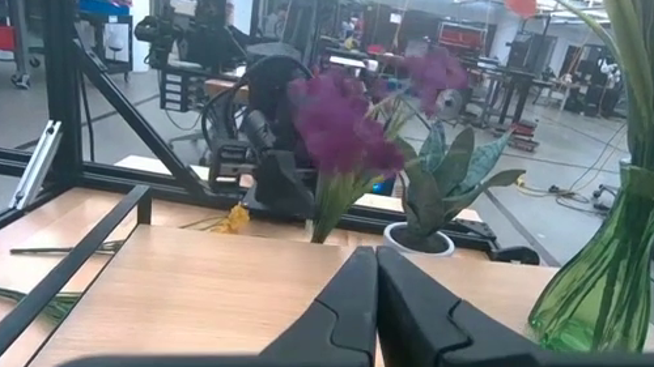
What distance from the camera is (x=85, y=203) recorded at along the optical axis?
2.214ft

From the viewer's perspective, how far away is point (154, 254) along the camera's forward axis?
1.006ft

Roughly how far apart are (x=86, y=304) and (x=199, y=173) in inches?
21.64

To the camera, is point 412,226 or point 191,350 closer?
point 191,350

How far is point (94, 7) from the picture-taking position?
177.54 inches

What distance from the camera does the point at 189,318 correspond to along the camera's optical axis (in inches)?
9.81

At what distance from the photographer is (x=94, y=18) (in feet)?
14.97

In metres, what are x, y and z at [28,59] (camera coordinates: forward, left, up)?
(3.833, 2.627, 1.092)

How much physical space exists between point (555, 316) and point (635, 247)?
6.6 centimetres

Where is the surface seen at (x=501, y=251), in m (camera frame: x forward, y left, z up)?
(0.653, -0.273, -0.106)

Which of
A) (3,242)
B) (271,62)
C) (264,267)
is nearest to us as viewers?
(264,267)

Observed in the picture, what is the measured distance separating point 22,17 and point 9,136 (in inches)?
64.02

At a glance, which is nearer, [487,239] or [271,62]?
[271,62]

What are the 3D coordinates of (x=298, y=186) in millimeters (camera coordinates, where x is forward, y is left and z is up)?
(426, 28, -3)

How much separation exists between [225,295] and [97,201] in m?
0.51

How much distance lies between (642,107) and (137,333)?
29.3 centimetres

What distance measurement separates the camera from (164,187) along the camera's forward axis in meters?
0.73

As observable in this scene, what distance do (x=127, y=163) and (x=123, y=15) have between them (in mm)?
4583

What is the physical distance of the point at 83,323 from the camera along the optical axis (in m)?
0.23

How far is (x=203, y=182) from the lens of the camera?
72.8cm

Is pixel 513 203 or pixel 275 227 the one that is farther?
pixel 513 203

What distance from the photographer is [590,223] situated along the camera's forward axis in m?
3.17

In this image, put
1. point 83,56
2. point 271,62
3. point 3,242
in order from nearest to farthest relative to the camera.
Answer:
1. point 271,62
2. point 3,242
3. point 83,56
